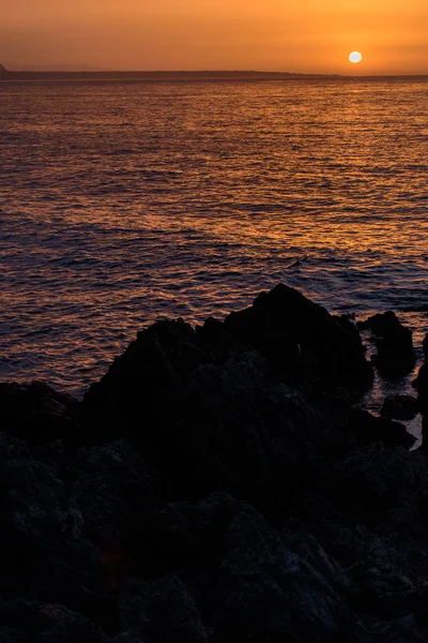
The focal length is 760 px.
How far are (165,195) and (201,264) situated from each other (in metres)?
28.1

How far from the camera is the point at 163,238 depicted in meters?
57.0

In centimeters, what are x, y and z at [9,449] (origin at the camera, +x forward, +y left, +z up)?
(1497, 405, -253)

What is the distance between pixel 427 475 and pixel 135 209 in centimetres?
5394

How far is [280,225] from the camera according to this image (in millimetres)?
62625

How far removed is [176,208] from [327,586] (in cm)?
5861

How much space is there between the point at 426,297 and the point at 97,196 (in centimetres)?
4186

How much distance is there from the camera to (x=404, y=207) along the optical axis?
67812mm

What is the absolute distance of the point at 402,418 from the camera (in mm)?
26781

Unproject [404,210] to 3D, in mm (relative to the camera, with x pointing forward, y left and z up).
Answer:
(66375, -16753, 9714)

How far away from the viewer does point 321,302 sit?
135 ft

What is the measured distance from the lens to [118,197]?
7400cm

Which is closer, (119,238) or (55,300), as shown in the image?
(55,300)

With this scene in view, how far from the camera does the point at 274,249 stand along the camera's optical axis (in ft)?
177

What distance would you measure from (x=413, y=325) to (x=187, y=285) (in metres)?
13.9

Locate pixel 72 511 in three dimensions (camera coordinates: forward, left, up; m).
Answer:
(14.60, 2.74, -3.66)

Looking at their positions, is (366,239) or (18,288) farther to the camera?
(366,239)

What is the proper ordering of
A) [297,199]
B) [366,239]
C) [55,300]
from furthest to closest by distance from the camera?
[297,199] > [366,239] > [55,300]

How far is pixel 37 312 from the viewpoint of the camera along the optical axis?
39.9m

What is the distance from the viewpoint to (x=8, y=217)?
64.4m

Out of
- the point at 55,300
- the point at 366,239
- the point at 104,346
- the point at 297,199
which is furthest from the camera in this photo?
the point at 297,199

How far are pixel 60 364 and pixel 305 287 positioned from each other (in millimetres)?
16746

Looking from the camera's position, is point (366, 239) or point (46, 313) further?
point (366, 239)
